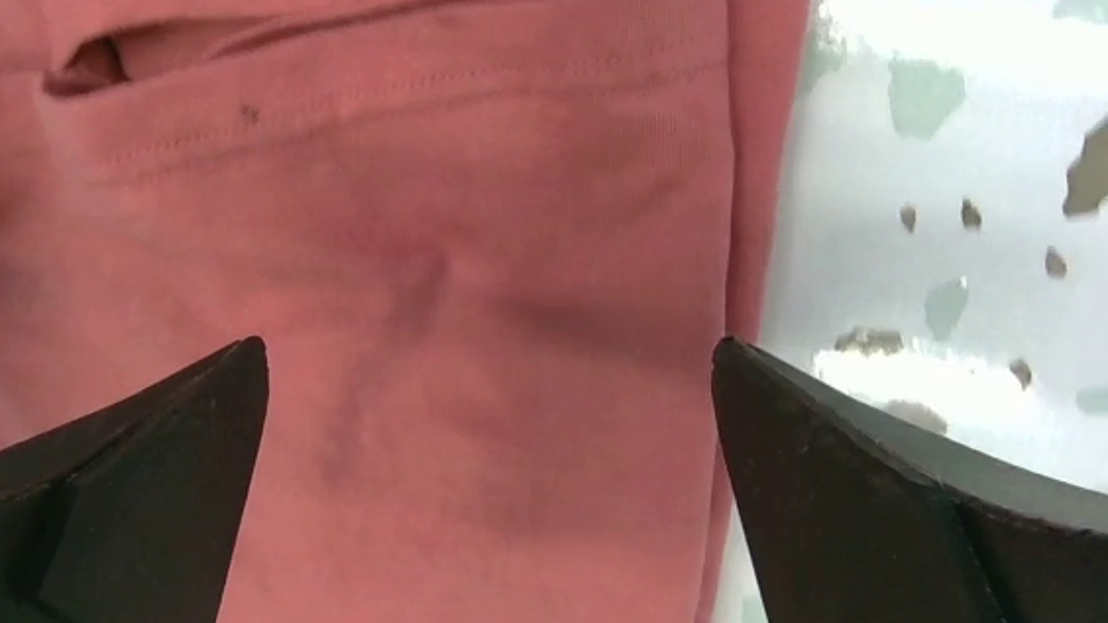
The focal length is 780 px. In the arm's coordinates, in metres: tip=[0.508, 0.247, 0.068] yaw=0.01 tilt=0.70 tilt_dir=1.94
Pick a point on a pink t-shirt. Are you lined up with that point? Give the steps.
Pink t-shirt: at (389, 81)
Spot straight below the gripper: (539, 301)
Gap right in the image ~ -0.035 m
Gap up in the image ~ 0.052 m
Image right, in the arm's axes = (cos(yaw), sin(yaw)) = (cos(0.01), sin(0.01)) = (1.000, 0.010)
Image up, in the arm's axes = (-sin(yaw), cos(yaw)) = (-0.010, 1.000)
Move = gap right * image right + gap up * image up = -0.035 * (1.000, 0.010) + 0.052 * (-0.010, 1.000) = (-0.036, 0.052) m
New position = tip + move = (0.508, 0.247) + (-0.036, 0.052) = (0.472, 0.299) m
Distance to move = sqrt((-0.036)**2 + 0.052**2) = 0.063 m
Lined up (within 0.02 m)? 0.063 >= 0.02, so no
